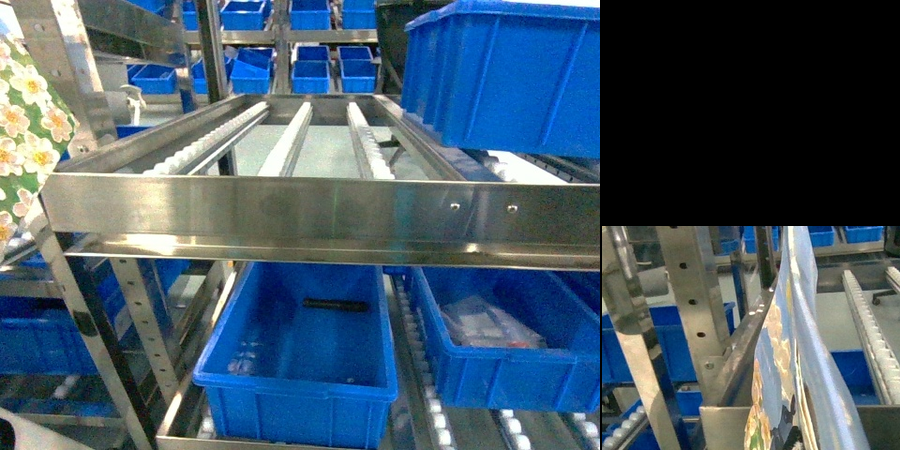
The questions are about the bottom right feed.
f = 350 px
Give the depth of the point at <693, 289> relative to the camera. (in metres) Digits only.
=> 0.463
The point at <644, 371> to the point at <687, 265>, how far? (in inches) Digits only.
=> 6.5
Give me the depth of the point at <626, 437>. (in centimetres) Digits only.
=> 75.5
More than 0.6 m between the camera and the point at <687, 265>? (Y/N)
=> N
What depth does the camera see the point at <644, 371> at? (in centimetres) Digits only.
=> 50.4
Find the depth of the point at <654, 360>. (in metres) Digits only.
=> 0.504
